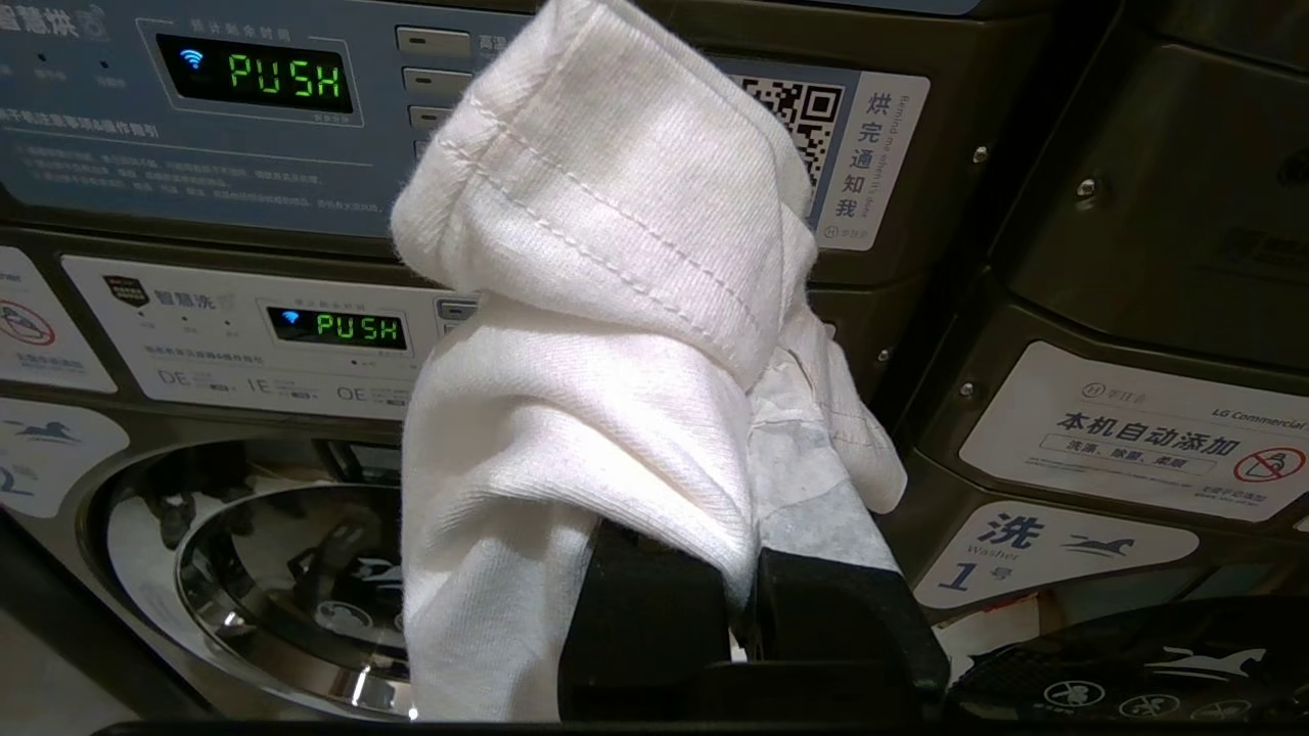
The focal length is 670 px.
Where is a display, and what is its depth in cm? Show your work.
Position in the image: (284, 74)
Edges: (165, 65), (348, 84)
Apparent size = √((348 - 165)² + (84 - 65)²) = 184 px
Actual size ≈ 7.1 cm
Depth = focal length × actual size / apparent size = 670 × 7.1 / 184 = 25.9 cm
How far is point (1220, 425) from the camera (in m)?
0.360
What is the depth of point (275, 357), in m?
0.368
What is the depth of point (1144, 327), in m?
0.328
